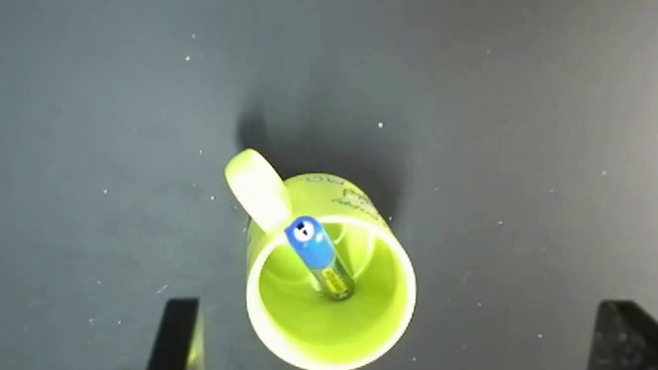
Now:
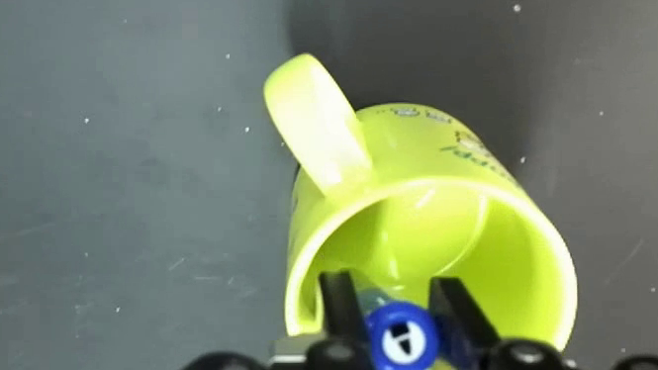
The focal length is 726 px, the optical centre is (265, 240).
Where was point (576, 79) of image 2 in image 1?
[420, 167]
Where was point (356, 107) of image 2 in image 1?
[284, 178]
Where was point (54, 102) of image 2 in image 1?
[83, 178]
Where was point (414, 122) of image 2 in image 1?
[318, 185]
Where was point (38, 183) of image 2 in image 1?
[68, 233]
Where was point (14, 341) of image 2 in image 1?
[41, 346]
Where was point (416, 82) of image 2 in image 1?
[320, 168]
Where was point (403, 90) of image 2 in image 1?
[312, 173]
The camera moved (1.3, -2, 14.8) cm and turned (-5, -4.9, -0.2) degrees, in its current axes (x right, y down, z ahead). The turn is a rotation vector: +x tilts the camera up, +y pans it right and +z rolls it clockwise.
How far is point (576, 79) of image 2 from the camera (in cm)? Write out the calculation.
Match in image 1: (420, 167)
Lens distortion: small
Without the rotation = (420, 167) rotated by (5, 4.9, 0.2) degrees = (489, 101)
Shift in x = 489 - 576 = -87 px
Pixels from centre = 489 - 265 = 224 px
Depth = (focal length × move right - pixels from centre × move ahead) / shift = (726 × 1.3 - 224 × 14.8) / (-87) = (943.8 - 3315.2) / (-87) = -2371.4 / (-87) = 27.3 cm
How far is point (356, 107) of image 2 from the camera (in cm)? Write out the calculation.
Match in image 1: (284, 178)
Lens distortion: small
Without the rotation = (284, 178) rotated by (5, 4.9, 0.2) degrees = (347, 113)
Shift in x = 347 - 356 = -9 px, too small to triangulate
Depth by eye ≈ 28.4 cm
